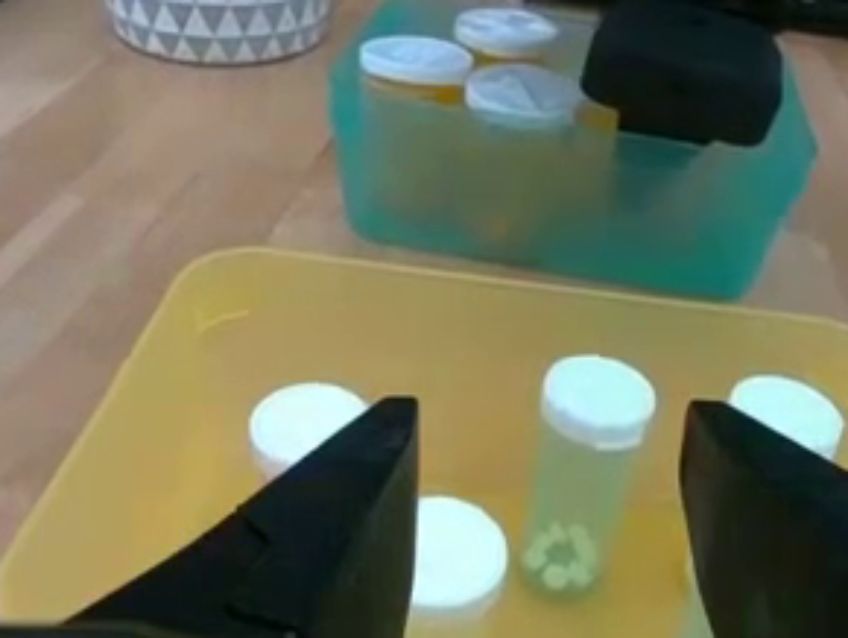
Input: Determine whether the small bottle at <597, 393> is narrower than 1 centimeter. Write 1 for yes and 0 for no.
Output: 0
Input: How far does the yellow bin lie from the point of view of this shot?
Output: 26.3 centimeters
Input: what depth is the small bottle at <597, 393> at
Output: 22.7 centimeters
